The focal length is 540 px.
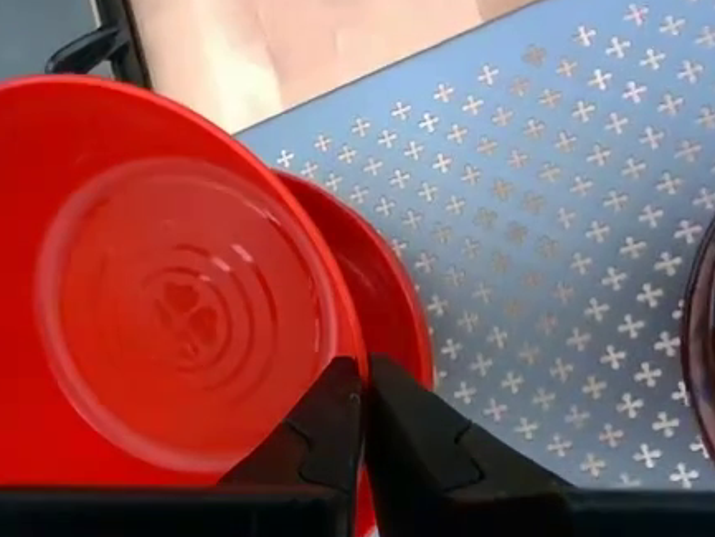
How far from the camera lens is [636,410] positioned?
184 mm

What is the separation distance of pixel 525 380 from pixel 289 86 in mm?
277

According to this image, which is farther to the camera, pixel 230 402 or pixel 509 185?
pixel 509 185

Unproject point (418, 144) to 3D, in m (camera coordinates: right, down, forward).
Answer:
(0.023, -0.049, 0.215)

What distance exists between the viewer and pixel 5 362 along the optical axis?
145 mm

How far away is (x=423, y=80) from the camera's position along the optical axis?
0.217 m

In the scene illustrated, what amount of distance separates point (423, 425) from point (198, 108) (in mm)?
381

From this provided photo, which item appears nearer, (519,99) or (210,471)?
(210,471)

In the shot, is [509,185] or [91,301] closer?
[91,301]

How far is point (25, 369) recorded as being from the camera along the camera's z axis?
14.8cm

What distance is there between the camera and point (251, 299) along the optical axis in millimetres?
144

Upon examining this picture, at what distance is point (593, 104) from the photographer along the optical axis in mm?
201

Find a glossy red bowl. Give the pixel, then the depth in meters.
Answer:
(111,296), 0.149 meters

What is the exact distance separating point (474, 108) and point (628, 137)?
0.055 meters

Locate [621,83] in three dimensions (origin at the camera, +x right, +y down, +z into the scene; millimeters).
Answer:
(94, -66, 200)

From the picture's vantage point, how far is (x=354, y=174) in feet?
0.720

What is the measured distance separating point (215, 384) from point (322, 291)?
44 mm

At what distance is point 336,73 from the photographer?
377 millimetres
